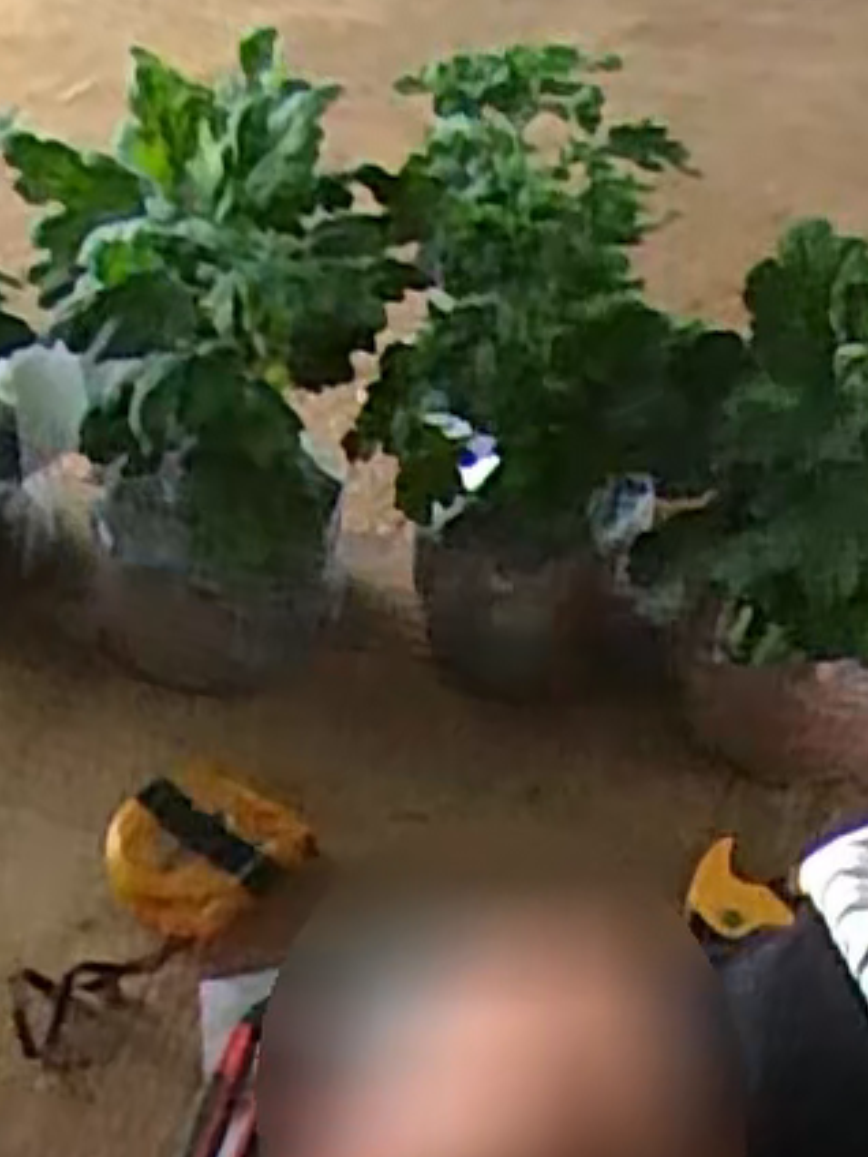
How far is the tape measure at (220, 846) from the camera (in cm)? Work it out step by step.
Opposite edges: (122, 909), (263, 791)
Real span ≈ 8.6 cm
Apparent span = √((263 - 122)² + (909 - 791)²) = 184 px
Focal length ≈ 1690 px
Distance from the camera = focal length · real span / apparent span = 1690 · 8.6 / 184 = 79.0 cm
